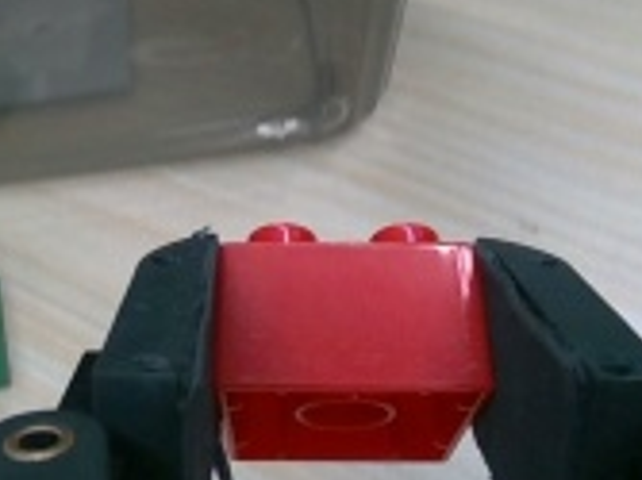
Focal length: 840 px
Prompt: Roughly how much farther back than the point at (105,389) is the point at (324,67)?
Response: 0.134 meters

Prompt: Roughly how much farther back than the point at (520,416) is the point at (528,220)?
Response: 0.133 meters

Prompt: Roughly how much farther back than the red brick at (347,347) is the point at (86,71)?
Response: 0.096 meters

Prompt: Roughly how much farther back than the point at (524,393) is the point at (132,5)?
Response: 0.091 meters

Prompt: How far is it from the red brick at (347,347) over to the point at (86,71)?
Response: 0.123 meters

